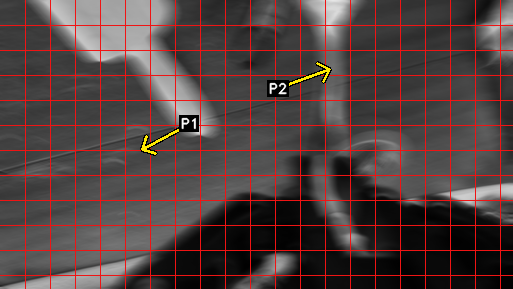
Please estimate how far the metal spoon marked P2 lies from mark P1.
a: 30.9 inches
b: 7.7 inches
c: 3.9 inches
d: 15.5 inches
b
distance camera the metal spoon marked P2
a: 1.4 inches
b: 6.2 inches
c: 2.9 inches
b
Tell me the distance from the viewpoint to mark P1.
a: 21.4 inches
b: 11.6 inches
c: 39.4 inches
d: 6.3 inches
b
